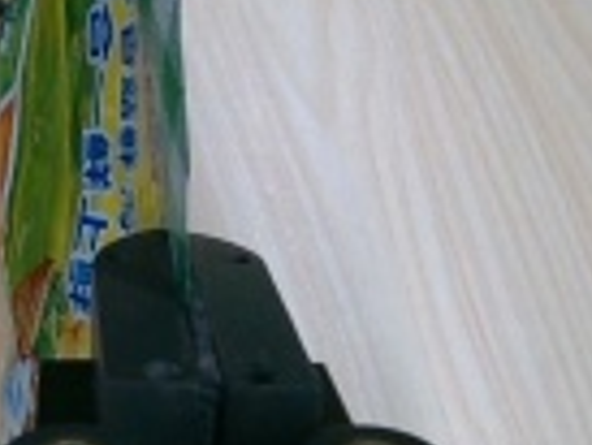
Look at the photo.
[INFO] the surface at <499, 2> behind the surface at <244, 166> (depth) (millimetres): 57
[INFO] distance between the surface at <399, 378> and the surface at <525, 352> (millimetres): 49
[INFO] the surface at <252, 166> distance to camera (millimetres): 337
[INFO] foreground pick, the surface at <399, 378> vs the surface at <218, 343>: surface at <218, 343>
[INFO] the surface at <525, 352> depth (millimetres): 353
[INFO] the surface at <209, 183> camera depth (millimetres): 331
